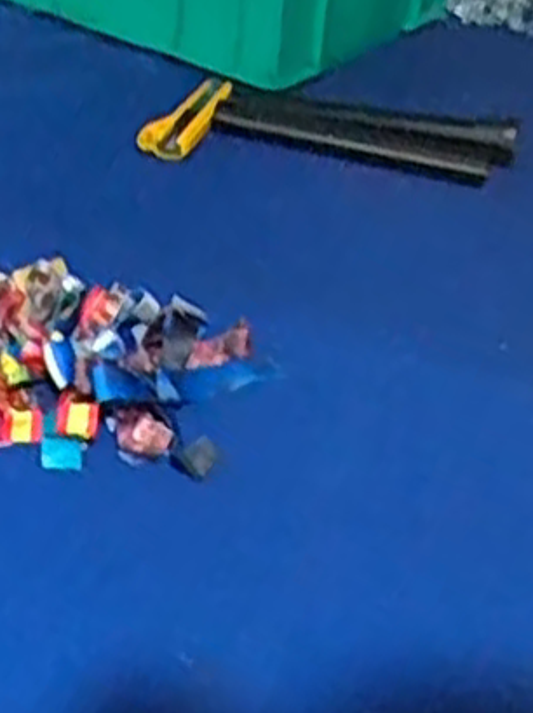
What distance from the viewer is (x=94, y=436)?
60.6 cm

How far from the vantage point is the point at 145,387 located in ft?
2.037

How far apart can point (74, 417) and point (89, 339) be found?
0.213 feet

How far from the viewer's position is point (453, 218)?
88.2cm

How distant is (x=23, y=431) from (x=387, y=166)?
1.299 feet

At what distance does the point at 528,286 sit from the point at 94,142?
37.0cm

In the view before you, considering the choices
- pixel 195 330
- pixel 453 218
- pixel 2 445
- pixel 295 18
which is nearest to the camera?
pixel 2 445

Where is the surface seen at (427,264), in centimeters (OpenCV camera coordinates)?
(12.4, -7.1, 90.0)

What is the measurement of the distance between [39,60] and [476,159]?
37.3 centimetres

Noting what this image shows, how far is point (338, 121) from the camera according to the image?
0.899 metres

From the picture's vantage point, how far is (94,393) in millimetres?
605

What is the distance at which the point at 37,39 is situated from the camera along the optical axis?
98.3cm

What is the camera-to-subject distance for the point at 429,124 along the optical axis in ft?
2.927

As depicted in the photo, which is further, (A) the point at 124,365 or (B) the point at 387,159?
(B) the point at 387,159

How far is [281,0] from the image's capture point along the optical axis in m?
0.976

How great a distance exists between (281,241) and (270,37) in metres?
0.201

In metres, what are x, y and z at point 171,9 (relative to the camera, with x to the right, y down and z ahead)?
(-0.089, -0.320, 1.078)

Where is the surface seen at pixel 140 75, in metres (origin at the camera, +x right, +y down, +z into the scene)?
(-0.100, -0.221, 0.914)

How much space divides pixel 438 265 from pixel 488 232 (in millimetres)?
45

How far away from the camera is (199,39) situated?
1079 mm

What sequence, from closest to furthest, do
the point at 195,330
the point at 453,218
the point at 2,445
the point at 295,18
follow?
the point at 2,445 → the point at 195,330 → the point at 453,218 → the point at 295,18

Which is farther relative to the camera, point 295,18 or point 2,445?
point 295,18
